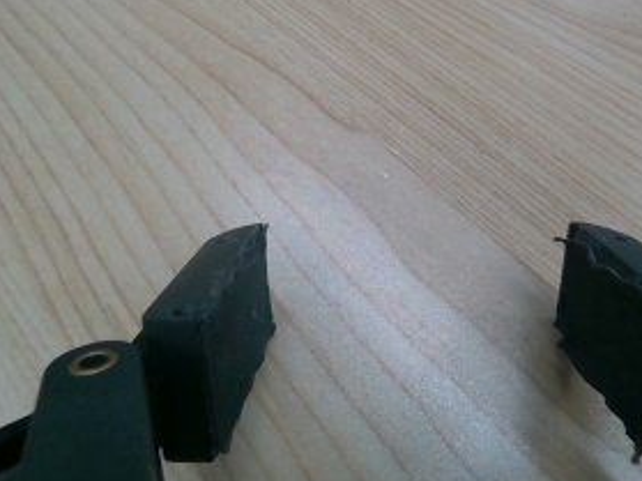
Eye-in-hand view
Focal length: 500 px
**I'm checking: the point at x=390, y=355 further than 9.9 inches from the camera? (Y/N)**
N

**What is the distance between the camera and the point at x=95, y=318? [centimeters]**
11.4 centimeters, roughly.

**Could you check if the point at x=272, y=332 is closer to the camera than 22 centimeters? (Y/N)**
Y

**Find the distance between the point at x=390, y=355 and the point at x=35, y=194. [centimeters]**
Just about 9.7 centimeters.

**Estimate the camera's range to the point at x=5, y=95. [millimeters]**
It's roughly 152 millimeters from the lens.

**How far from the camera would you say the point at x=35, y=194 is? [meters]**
Around 0.133 meters.

